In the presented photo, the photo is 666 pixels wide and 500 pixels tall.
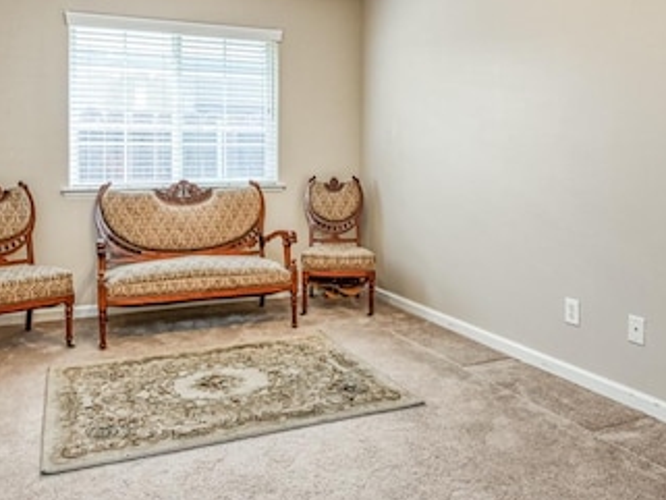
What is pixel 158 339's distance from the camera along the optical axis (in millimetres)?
3866

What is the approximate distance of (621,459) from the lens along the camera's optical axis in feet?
8.08

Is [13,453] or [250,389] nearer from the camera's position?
[13,453]

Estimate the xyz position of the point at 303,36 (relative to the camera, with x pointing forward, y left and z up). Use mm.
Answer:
(4790, 244, 1760)

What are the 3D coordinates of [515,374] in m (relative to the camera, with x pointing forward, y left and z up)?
(3.36, -0.94, -0.63)

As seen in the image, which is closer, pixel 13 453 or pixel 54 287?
pixel 13 453

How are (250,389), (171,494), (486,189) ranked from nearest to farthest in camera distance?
(171,494) < (250,389) < (486,189)

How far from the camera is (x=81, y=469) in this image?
2.25 m

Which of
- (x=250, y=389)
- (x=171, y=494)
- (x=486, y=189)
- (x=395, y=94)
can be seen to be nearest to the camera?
(x=171, y=494)

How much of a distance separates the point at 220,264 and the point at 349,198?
1414 millimetres

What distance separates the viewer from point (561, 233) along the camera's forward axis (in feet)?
10.7

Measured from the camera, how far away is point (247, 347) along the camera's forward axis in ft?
12.0

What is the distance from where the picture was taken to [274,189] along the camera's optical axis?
15.9 ft

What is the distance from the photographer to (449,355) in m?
3.62

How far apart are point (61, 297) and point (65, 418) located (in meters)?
1.07

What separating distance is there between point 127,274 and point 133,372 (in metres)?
0.74

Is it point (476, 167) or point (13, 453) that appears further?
point (476, 167)

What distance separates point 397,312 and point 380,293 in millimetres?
393

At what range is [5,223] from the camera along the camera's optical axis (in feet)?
12.6

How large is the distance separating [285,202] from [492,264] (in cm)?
183

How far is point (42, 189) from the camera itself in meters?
4.11

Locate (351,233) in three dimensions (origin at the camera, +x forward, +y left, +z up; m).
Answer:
(5.06, -0.14, 0.16)

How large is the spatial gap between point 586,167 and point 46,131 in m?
3.45
